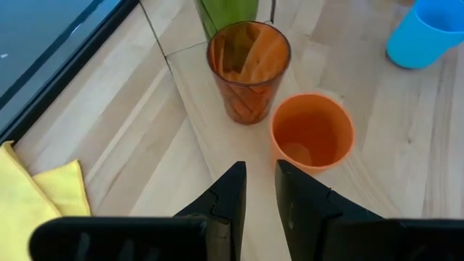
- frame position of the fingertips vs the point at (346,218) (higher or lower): higher
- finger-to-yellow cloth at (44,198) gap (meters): 0.38
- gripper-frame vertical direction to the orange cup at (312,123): down
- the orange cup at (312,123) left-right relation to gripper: right
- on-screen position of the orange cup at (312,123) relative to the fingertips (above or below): above
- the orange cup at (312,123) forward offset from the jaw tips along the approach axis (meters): 0.17
